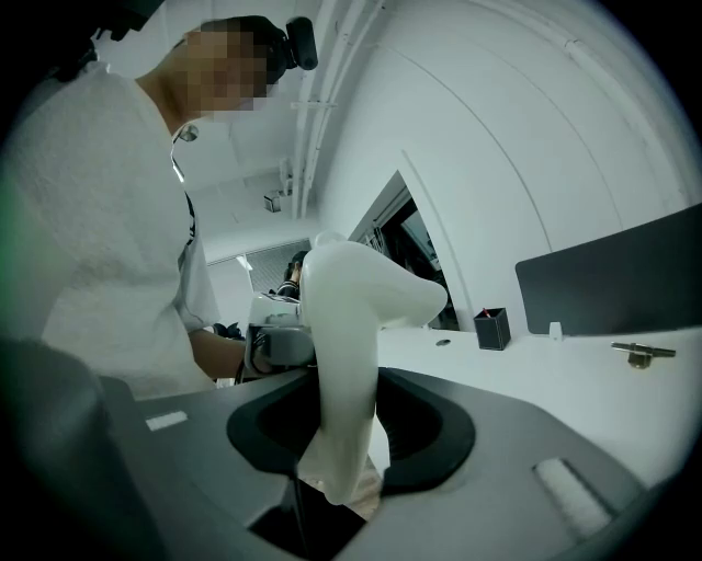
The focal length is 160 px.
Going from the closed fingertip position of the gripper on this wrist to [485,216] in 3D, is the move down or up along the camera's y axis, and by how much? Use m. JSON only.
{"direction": "up", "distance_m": 0.353}

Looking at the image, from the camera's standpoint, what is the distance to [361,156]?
4.060 feet

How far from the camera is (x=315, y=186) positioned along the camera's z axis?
2.56 m

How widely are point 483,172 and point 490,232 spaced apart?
0.27m

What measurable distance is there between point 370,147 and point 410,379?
154.5 cm

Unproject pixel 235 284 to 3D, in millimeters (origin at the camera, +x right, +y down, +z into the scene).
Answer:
(-1810, 13, 2250)

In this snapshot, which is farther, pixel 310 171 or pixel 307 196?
pixel 307 196

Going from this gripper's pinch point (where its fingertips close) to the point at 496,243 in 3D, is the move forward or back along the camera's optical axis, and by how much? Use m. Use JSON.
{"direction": "forward", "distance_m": 0.475}

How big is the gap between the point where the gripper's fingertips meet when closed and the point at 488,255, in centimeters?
84.5

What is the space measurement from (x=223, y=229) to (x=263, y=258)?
0.87m

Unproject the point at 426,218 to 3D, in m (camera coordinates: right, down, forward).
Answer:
(0.428, -0.376, 0.873)

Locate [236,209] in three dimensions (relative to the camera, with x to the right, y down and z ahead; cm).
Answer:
(-195.1, -124.5, 231.7)

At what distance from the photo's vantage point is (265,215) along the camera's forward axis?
2.51m

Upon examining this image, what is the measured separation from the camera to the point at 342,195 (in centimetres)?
177.0

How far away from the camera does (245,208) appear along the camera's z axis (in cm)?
238.1

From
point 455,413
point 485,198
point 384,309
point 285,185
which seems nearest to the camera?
point 455,413

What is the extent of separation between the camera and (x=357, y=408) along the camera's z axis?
82 mm

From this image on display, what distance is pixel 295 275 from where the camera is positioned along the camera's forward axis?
3.551 feet

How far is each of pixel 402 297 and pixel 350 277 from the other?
0.103 ft

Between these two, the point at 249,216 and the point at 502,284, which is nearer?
the point at 502,284

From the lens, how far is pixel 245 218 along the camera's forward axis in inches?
93.77

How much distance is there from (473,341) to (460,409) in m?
0.67

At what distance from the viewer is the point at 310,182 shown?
1.99 metres

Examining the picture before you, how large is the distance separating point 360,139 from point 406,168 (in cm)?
66.5

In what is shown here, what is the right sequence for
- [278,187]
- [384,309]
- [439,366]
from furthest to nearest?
[278,187]
[439,366]
[384,309]

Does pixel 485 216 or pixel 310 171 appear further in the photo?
pixel 310 171

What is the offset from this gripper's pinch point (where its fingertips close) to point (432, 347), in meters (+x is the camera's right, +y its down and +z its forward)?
(0.347, 0.219, 0.525)
